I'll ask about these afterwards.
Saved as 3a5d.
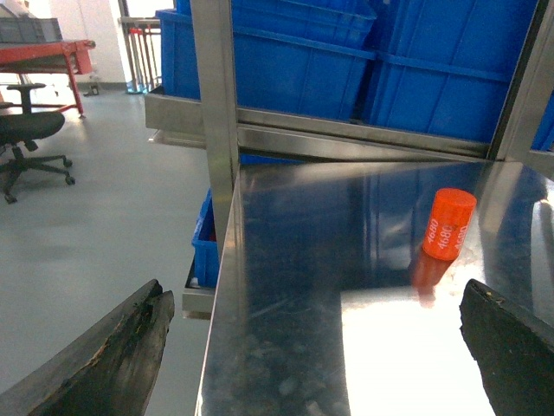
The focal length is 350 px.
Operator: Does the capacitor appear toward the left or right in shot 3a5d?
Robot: right
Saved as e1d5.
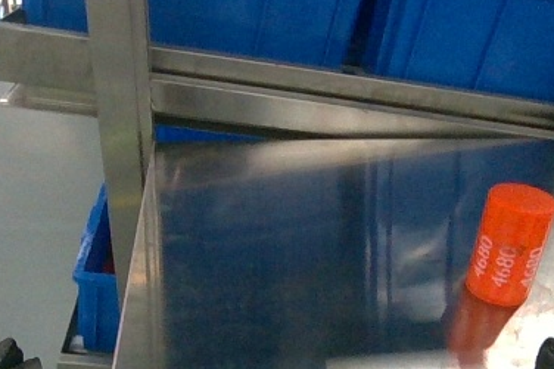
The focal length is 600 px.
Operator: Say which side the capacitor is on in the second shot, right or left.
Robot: right
